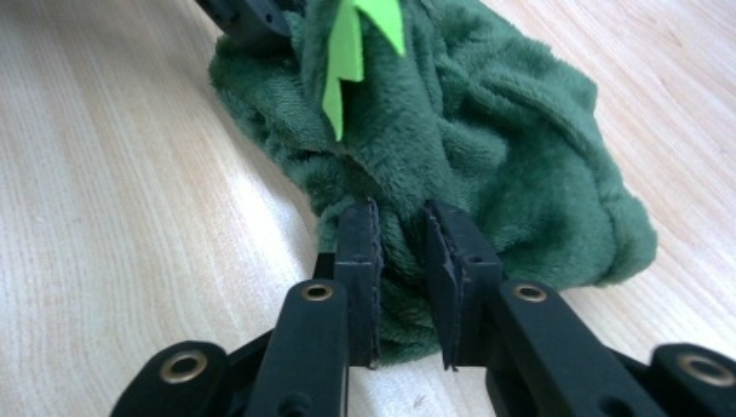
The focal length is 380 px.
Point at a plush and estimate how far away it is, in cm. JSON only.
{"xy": [471, 134], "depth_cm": 12.1}
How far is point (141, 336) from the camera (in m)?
0.118
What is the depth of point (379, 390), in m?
0.122
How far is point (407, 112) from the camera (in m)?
0.097
